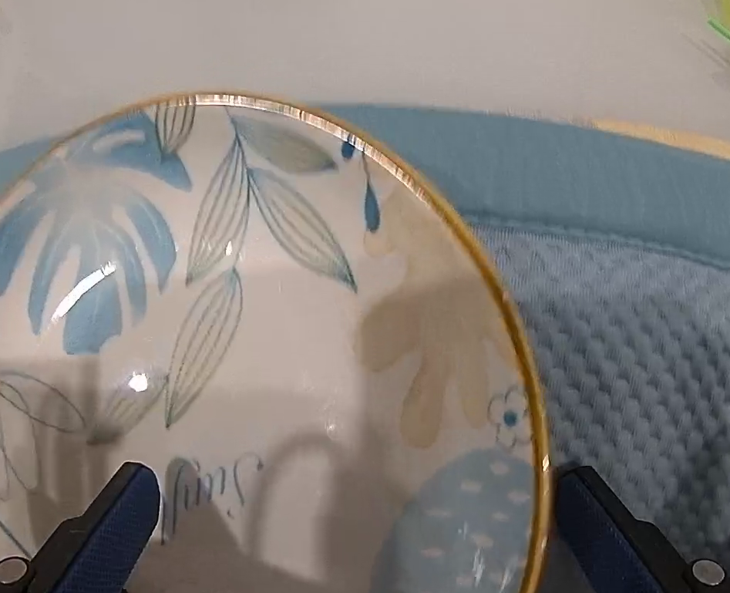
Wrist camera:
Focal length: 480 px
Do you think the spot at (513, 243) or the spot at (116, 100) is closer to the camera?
the spot at (513, 243)
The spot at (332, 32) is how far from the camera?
6.1 inches
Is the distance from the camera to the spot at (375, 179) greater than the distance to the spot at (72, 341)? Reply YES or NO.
NO
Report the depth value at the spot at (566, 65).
5.4 inches
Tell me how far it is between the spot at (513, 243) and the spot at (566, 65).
2.9 inches
